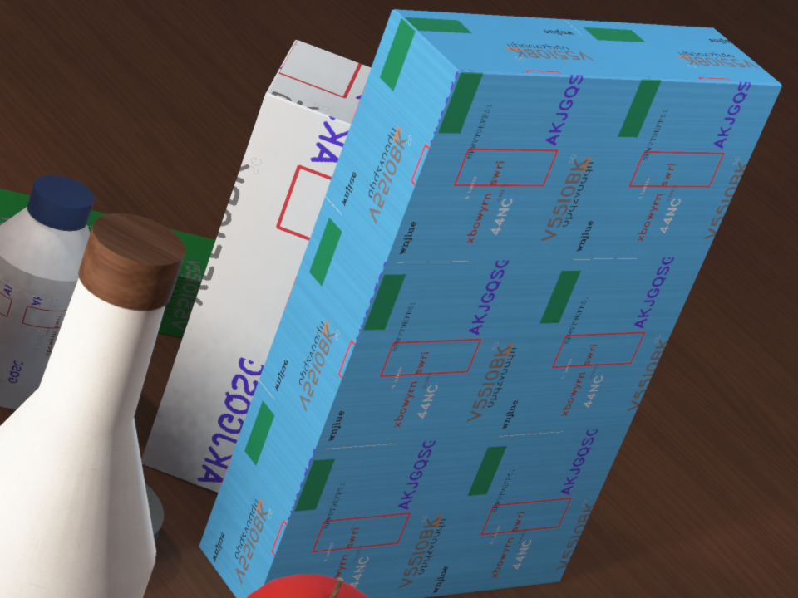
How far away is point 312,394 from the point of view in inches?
43.09

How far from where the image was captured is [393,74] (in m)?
1.04

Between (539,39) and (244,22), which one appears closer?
(539,39)

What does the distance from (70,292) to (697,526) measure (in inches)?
14.67

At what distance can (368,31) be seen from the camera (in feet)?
5.85

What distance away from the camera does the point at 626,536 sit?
130.8 centimetres

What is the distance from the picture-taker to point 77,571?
79.7cm

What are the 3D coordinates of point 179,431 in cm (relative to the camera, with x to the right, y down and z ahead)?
(-10.7, 6.4, 120.5)

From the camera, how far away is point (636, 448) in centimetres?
139.3

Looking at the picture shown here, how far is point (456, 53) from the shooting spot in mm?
1022

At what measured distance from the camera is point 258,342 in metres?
1.18

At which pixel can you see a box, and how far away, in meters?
(484, 300), 1.095 meters

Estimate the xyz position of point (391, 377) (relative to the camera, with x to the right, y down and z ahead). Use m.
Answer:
(-0.003, 0.035, 1.093)

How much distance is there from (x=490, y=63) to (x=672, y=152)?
120mm

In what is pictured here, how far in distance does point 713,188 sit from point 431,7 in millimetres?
759

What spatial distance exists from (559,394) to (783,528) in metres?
0.26

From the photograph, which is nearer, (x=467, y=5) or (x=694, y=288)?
(x=694, y=288)

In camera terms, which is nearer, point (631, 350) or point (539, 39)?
point (539, 39)
